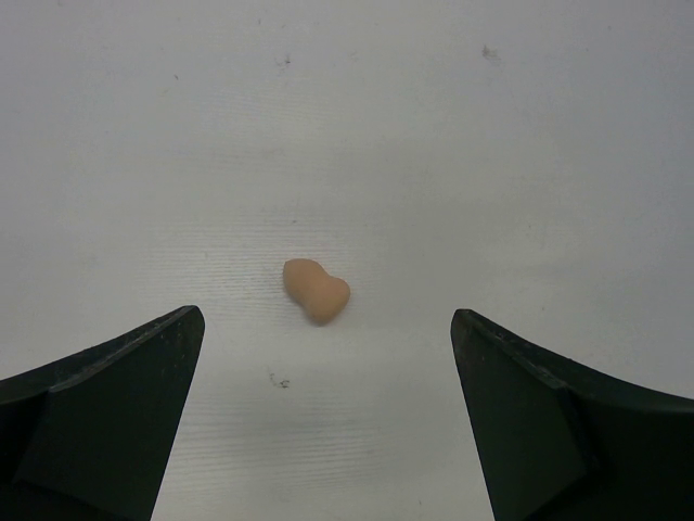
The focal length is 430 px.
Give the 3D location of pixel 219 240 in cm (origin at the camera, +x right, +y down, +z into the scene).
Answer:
(-9.8, -2.2, 33.8)

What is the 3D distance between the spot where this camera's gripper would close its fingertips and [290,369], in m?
0.195

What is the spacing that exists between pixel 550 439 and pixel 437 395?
277 millimetres

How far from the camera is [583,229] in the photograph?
388 mm

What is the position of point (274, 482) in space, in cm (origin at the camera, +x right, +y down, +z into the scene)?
(-5.1, 16.2, 31.7)

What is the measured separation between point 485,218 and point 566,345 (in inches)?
5.19

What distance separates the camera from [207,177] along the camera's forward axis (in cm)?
34.4

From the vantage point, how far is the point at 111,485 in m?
0.092

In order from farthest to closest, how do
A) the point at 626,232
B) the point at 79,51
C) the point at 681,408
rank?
the point at 626,232, the point at 79,51, the point at 681,408

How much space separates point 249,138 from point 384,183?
0.392 feet

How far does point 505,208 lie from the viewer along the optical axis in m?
0.379

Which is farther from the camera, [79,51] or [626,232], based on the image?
[626,232]

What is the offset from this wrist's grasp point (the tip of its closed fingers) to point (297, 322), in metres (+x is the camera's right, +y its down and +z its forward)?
(-0.030, 0.027, 0.188)

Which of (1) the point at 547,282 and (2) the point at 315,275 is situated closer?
(2) the point at 315,275

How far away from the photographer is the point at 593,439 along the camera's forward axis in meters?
0.067

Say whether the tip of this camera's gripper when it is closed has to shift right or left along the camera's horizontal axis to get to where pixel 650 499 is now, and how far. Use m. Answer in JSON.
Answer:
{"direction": "right", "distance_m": 0.049}

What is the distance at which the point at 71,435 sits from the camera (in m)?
0.079

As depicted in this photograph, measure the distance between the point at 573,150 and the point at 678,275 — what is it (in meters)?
0.154

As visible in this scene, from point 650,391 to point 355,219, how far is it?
29.0 cm

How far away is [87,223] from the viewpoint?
32.5 centimetres

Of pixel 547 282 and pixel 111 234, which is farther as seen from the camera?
pixel 547 282

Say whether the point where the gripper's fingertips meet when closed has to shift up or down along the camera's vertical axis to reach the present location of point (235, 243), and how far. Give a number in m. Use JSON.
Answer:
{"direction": "up", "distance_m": 0.036}

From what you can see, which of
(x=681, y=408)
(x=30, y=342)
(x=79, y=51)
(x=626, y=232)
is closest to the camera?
(x=681, y=408)

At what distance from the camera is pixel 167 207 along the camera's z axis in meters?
0.335

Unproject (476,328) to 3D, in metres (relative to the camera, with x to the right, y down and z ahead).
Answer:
(0.040, 0.018, 0.126)

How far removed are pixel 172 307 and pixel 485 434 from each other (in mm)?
269

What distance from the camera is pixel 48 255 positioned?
1.040 feet
